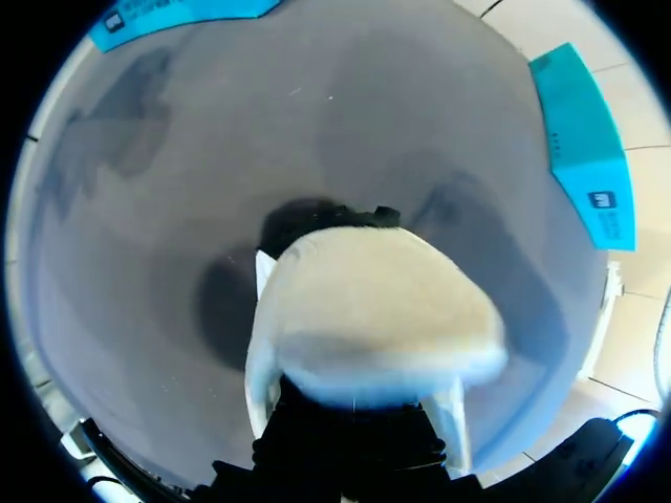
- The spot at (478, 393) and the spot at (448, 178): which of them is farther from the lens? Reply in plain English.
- The spot at (478, 393), I'd say.
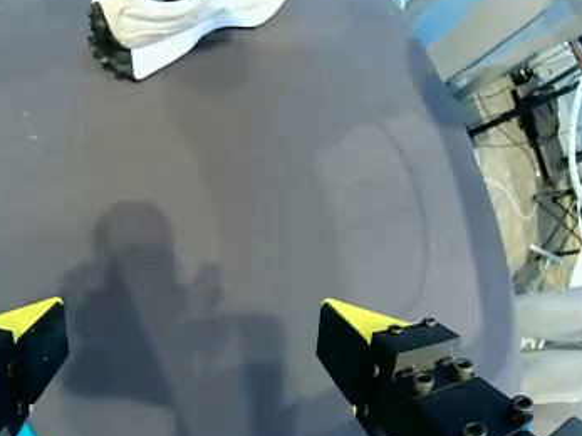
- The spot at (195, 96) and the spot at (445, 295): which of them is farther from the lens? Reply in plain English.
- The spot at (445, 295), I'd say.
